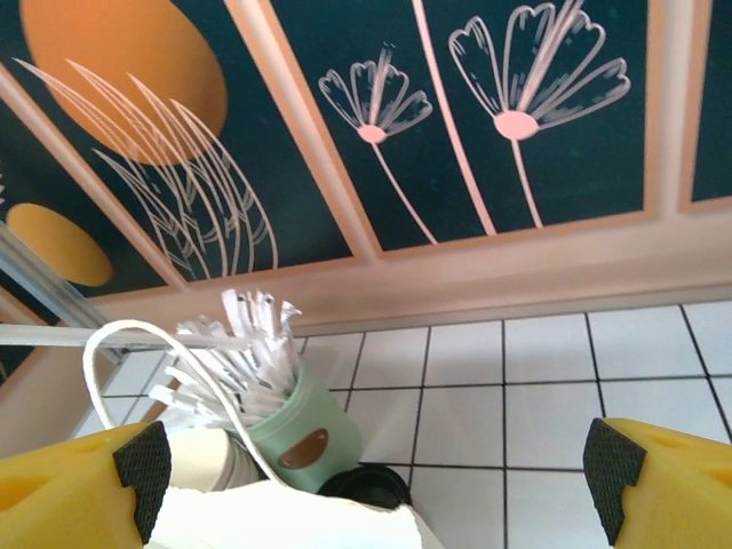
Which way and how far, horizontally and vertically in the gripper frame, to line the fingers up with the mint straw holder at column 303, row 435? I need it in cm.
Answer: 6.5 cm left / 26.6 cm down
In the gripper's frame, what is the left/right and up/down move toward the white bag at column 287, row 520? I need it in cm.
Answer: 4.2 cm left / 13.8 cm down
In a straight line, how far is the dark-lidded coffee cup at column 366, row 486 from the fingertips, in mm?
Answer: 421 mm
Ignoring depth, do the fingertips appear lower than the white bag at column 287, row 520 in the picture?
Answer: no
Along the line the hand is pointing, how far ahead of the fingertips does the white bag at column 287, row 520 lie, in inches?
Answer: 3.2 in
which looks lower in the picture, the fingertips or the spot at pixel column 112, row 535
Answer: the spot at pixel column 112, row 535
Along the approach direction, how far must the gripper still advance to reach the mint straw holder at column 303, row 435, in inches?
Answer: 10.4 in
